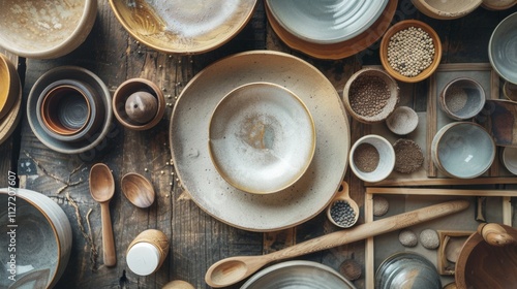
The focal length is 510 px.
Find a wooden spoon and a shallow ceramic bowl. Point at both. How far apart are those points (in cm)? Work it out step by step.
Wooden spoon: pixel (103, 198), depth ≈ 76.3 cm
Shallow ceramic bowl: pixel (262, 137), depth ≈ 76.0 cm
Difference in the image plane ≈ 25.2 cm
Depth difference = 76.3 - 76.0 = 0.3 cm
Total distance = sqrt(difference in the image plane^2 + depth difference^2) = sqrt(25.2^2 + 0.3^2) = 25.2 cm
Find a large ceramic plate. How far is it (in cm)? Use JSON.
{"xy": [209, 177], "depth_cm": 76.2}
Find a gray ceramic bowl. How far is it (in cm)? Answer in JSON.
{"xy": [96, 89], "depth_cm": 75.6}
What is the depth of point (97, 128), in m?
0.75
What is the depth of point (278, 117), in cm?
75.5
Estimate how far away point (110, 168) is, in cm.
77.8
